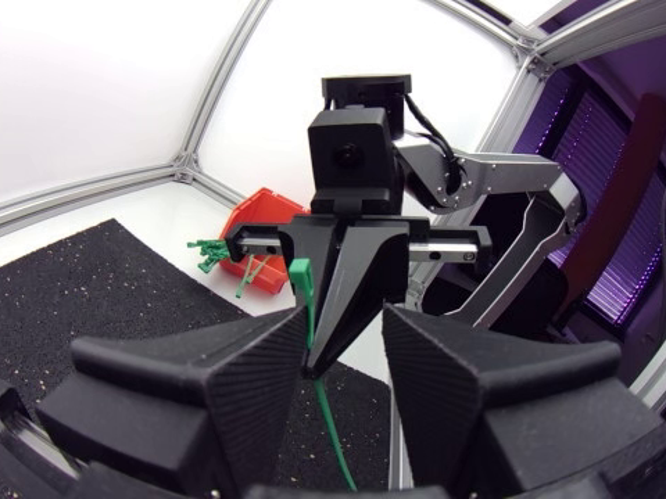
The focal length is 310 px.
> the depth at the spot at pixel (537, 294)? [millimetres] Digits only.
1209
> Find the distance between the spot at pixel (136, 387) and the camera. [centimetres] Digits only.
3.9
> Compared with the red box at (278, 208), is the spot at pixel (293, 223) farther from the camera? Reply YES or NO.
NO.
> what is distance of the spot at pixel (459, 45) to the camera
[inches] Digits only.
24.5
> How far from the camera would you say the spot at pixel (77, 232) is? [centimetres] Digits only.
40.2
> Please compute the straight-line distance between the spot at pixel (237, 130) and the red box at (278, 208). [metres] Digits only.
0.274
